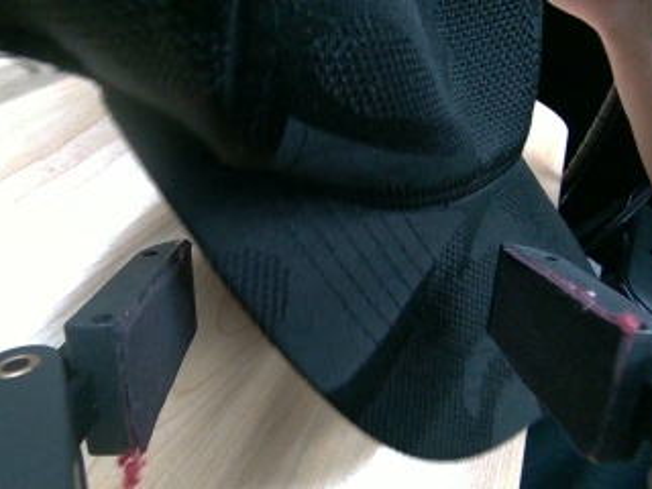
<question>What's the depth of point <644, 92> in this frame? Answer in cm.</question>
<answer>Around 21 centimeters</answer>
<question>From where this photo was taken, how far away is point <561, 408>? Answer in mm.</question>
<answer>Around 87 millimeters</answer>
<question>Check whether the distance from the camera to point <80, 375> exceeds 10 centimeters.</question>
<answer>No</answer>
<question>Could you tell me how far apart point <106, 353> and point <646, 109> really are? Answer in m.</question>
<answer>Around 0.24 meters</answer>
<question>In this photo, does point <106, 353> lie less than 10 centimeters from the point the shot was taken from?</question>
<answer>Yes</answer>
